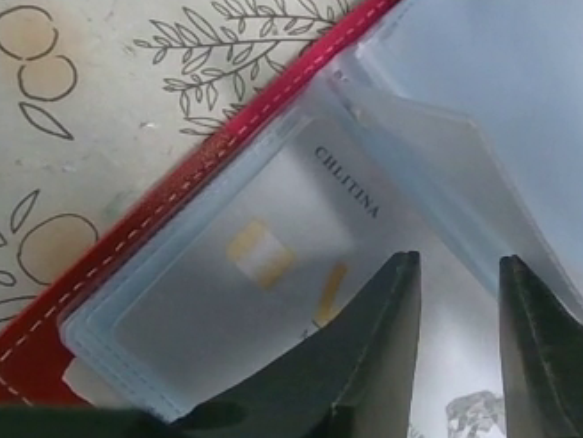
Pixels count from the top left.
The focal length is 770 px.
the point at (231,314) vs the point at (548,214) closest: The point at (231,314)
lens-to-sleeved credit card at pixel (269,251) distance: 14.5 centimeters
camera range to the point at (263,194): 14.4 centimeters
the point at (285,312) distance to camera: 14.7 centimeters
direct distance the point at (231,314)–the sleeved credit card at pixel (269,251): 1.3 centimeters
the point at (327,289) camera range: 14.9 centimeters
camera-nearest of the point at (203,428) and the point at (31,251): The point at (203,428)
